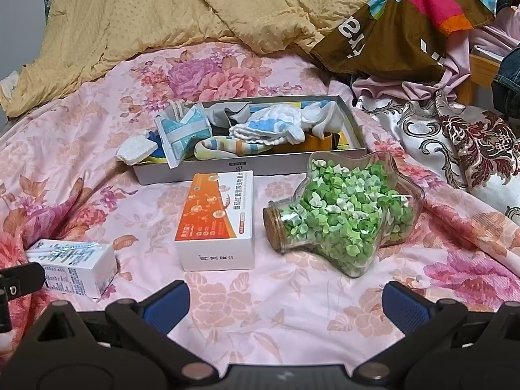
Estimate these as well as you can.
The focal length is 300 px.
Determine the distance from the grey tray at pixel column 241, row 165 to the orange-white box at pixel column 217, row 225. 146 mm.
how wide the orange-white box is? 78 mm.
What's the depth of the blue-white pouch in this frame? 397 mm.
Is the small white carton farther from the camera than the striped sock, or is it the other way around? The striped sock.
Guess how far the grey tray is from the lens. 422 mm.
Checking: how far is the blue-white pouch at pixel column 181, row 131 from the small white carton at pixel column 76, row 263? 232 mm.
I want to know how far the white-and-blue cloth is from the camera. 416 mm.
